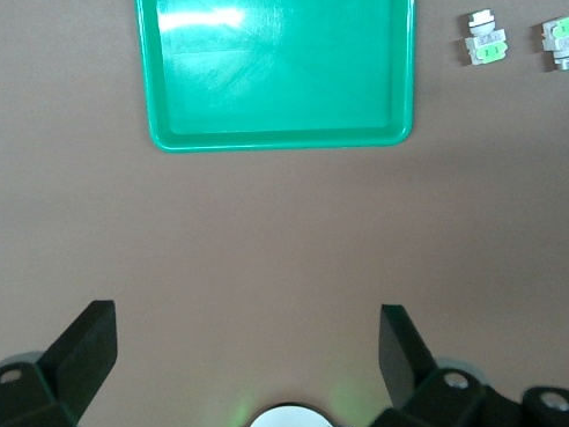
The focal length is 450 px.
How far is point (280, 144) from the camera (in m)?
0.583
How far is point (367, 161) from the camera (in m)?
0.605
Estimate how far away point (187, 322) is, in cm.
67.9
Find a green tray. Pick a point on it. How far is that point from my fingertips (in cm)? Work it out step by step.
Where the fingertips would meet: at (248, 330), depth ≈ 16.4 cm
Green tray: at (276, 41), depth ≈ 57.0 cm
Forward = object depth − fingertip depth = 57.0 − 16.4 = 40.6 cm
Right of the fingertips ≈ 1.1 cm
Down from the fingertips ≈ -21.5 cm
Distance = √(forward² + right² + down²) = √(40.6² + 1.1² + (-21.5)²) = 46.0 cm
